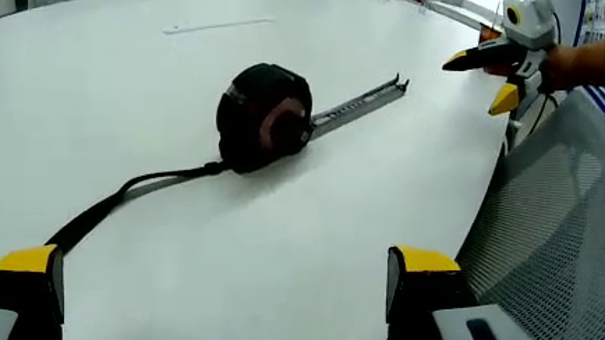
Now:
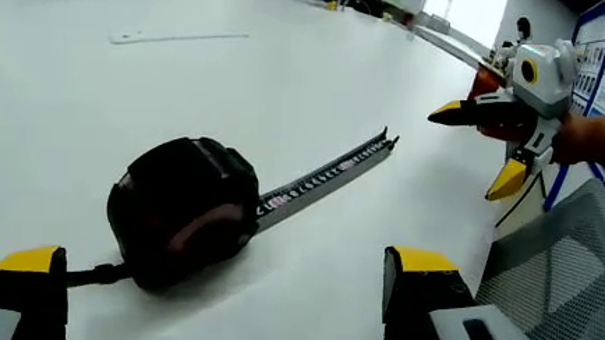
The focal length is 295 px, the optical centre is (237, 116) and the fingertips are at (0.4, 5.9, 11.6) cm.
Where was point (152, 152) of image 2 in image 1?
[243, 73]
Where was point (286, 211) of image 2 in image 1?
[329, 127]
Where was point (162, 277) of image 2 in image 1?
[253, 159]
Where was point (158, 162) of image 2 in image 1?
[250, 76]
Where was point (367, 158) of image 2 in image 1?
[384, 95]
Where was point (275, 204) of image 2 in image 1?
[320, 122]
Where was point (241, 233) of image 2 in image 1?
[303, 130]
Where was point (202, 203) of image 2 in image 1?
[282, 94]
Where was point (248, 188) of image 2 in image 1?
[306, 93]
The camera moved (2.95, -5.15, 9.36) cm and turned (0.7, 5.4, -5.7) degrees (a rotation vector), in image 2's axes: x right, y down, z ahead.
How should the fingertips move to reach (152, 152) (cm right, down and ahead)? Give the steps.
Match in image 1: (243, 73)
Lens distortion: small
Corrected for the turn = (243, 73) rotated by (-0.7, -5.4, 5.7) degrees = (219, 76)
Parallax in y = 76 - 152 = -76 px
Pixels from centre = 76 - 116 = -40 px
Depth = (focal length · move down - pixels from centre · move ahead) / parallax = (295 · (-5.15) - (-40) · 9.36) / (-76) = (-1519.25 - (-374.4)) / (-76) = -1144.85 / (-76) = 15.1 cm
Right of the camera ≈ -4.5 cm
Down from the camera ≈ 1.9 cm
Offset = (right, down, depth) - fingertips = (-4.5, 1.9, 15.1) - (0.4, 5.9, 11.6) = (-4.9, -4.0, 3.5) cm
Between the fingers? no
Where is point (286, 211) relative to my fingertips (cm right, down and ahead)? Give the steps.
Match in image 1: (329, 127)
Lens distortion: small
Corrected for the turn = (329, 127) rotated by (-0.7, -5.4, 5.7) degrees = (298, 138)
Parallax in y = 138 - 211 = -73 px
Pixels from centre = 138 - 116 = 22 px
Depth = (focal length · move down - pixels from centre · move ahead) / parallax = (295 · (-5.15) - 22 · 9.36) / (-73) = (-1519.25 - 205.92) / (-73) = -1725.17 / (-73) = 23.6 cm
Right of the camera ≈ 4.1 cm
Down from the camera ≈ 8.0 cm
Offset = (right, down, depth) - fingertips = (4.1, 8.0, 23.6) - (0.4, 5.9, 11.6) = (3.7, 2.1, 12.0) cm
Between the fingers? no
